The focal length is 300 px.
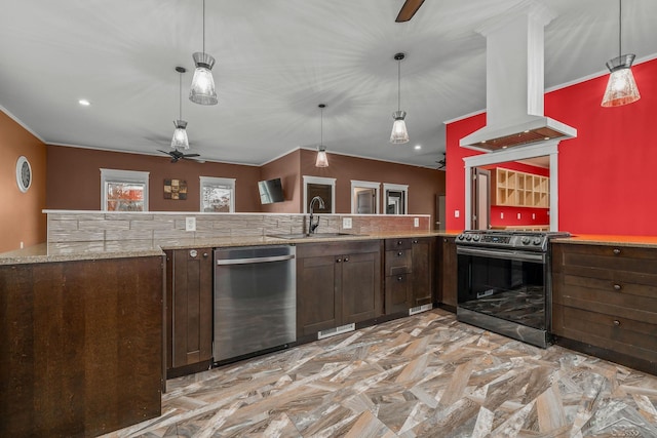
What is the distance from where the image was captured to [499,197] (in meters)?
5.43

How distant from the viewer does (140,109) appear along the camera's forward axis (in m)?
4.25

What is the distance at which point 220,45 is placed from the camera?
2592 mm

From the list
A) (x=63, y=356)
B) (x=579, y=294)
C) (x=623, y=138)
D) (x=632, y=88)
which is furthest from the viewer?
(x=623, y=138)

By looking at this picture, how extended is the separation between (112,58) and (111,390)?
2.93 metres

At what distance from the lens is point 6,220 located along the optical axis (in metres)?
4.33

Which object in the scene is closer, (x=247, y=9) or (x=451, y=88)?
(x=247, y=9)

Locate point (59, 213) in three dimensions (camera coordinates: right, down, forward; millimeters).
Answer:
(-1911, -36, 2092)

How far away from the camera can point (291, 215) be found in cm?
308

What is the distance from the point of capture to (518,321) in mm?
2627

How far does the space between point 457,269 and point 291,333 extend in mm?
1898

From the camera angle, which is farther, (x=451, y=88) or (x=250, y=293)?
(x=451, y=88)

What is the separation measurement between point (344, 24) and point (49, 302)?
8.39 feet

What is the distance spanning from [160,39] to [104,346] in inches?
95.2

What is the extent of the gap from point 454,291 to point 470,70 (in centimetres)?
236

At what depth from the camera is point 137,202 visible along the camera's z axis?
23.4ft

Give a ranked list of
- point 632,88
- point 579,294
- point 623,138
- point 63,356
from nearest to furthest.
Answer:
point 63,356 < point 632,88 < point 579,294 < point 623,138

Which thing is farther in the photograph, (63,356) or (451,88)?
(451,88)

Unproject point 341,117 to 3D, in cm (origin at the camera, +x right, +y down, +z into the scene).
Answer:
(20, -157, 456)

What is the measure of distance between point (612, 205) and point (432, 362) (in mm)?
2459

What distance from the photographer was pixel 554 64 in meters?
2.88

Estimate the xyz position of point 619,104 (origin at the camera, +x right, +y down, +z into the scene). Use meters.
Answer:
(2.07, -0.82, 2.10)

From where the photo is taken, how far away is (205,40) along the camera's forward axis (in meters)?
2.51
